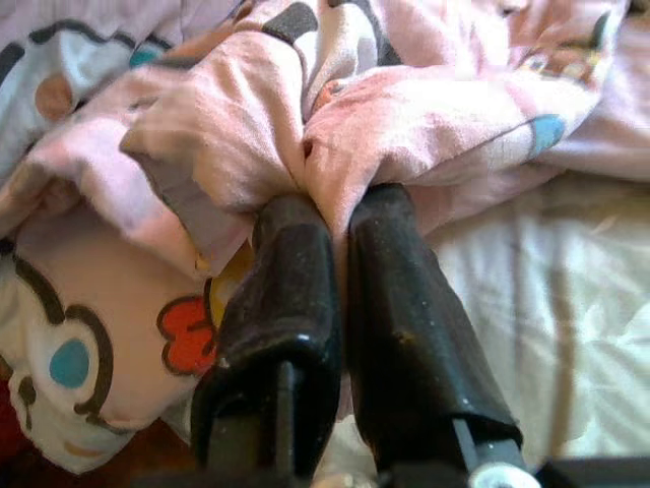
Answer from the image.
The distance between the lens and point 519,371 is 184 millimeters.
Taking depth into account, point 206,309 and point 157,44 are 230 millimeters apart.
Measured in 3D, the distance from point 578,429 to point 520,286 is 68 millimeters.
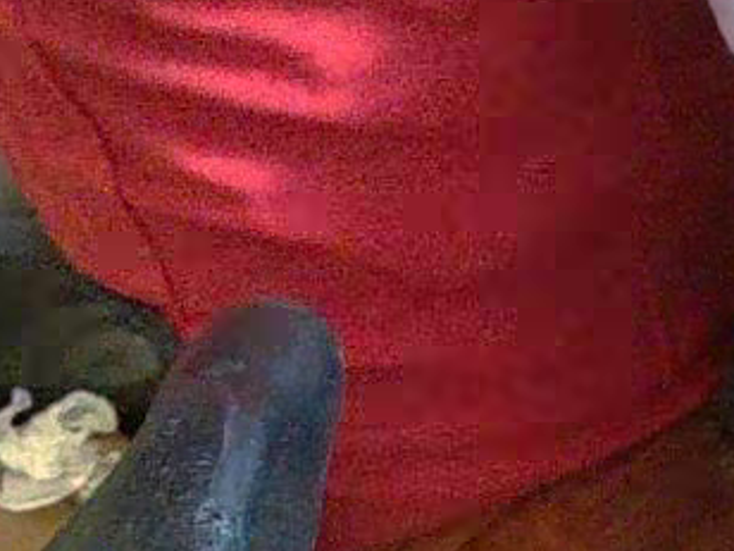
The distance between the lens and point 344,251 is 412 millimeters.
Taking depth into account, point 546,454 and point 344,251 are 264 millimeters apart.
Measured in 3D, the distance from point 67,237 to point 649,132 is 270 millimeters.
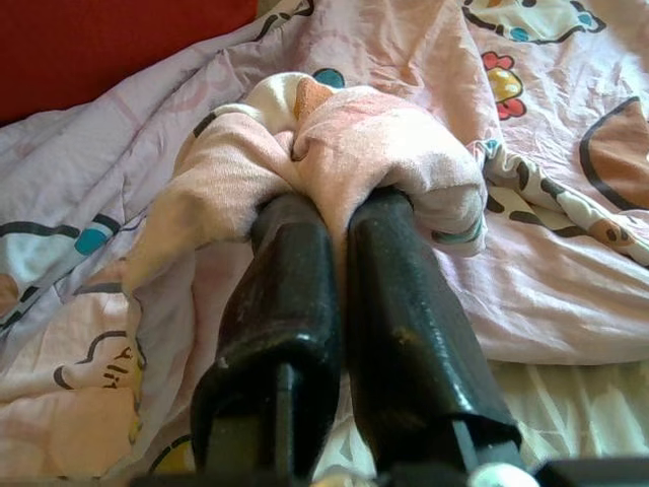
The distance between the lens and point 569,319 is 303 millimeters.
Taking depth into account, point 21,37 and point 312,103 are 358 millimeters apart.
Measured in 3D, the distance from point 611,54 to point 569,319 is 429 millimeters.
